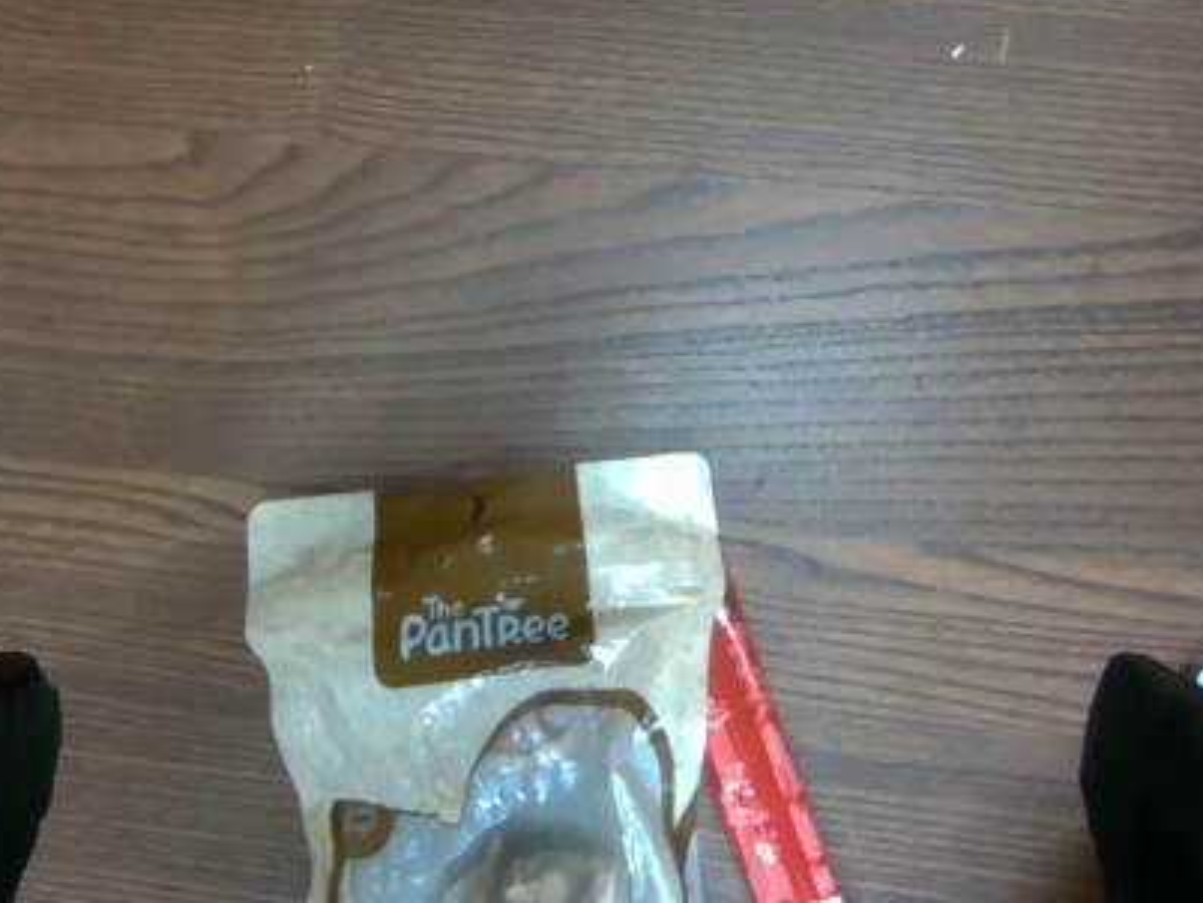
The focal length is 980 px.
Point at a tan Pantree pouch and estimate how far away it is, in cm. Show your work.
Location: (483, 608)
Edges: (270, 678), (704, 678)
Apparent size = 704 - 270 = 434 px
True size ≈ 14.1 cm
Depth = focal length × true size / apparent size = 980 × 14.1 / 434 = 31.8 cm
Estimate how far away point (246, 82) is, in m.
0.353
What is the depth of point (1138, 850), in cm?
8.5
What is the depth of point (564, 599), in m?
0.307
